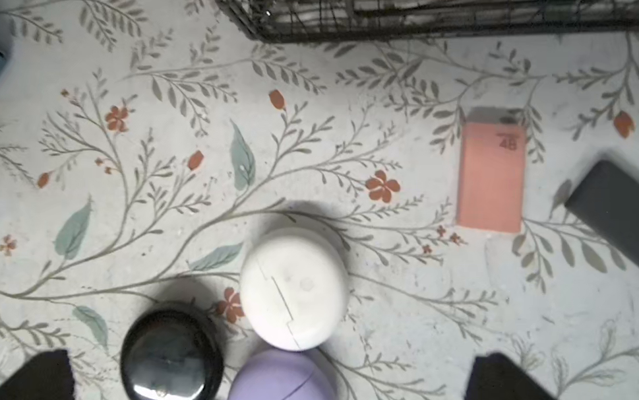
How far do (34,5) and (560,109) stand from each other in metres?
0.27

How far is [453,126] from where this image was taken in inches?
8.34

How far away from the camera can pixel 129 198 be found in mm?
222

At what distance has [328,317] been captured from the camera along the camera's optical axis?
202mm

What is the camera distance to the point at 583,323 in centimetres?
21.6

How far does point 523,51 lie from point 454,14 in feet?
0.12

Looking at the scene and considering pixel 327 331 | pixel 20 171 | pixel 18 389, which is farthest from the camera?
pixel 20 171

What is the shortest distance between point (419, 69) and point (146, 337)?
0.17m

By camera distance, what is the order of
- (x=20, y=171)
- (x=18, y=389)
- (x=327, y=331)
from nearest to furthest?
(x=18, y=389) → (x=327, y=331) → (x=20, y=171)

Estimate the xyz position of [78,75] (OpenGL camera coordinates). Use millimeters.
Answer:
(-129, 62, -219)

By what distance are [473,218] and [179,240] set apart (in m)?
0.14

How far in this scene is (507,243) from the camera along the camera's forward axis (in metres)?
0.21

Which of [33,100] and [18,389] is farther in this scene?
[33,100]

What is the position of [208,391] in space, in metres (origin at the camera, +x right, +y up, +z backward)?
(-0.051, -0.078, -0.211)

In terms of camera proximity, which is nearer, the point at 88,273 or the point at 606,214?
the point at 606,214

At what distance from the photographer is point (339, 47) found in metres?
0.21

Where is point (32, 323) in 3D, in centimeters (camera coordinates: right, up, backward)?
(-15.0, -5.9, -23.0)

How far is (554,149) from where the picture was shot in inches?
8.29

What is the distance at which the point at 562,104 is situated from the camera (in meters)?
0.21

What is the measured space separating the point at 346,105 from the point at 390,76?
0.081ft

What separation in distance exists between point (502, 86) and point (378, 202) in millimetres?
76

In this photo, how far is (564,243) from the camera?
8.41 inches

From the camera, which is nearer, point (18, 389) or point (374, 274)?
point (18, 389)
